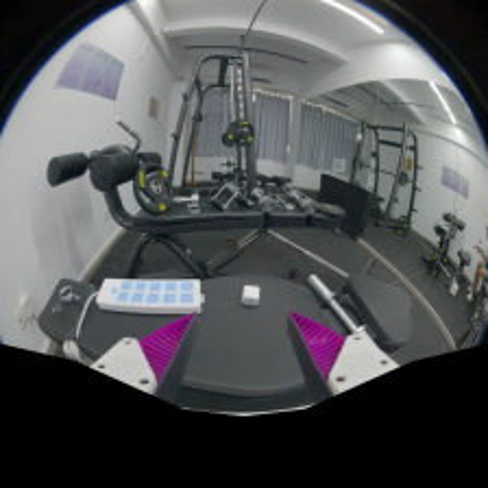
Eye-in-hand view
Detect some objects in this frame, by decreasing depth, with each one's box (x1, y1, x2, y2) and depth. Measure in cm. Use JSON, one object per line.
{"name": "gray curtain", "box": [298, 105, 357, 174], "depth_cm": 425.7}
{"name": "gray curtain", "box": [255, 91, 292, 163], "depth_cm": 385.9}
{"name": "gray curtain", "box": [196, 89, 233, 157], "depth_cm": 374.6}
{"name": "black weight bench", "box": [48, 148, 342, 279], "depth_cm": 51.8}
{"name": "white charger cube", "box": [242, 285, 259, 305], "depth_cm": 47.6}
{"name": "white power strip", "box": [96, 279, 203, 314], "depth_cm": 40.0}

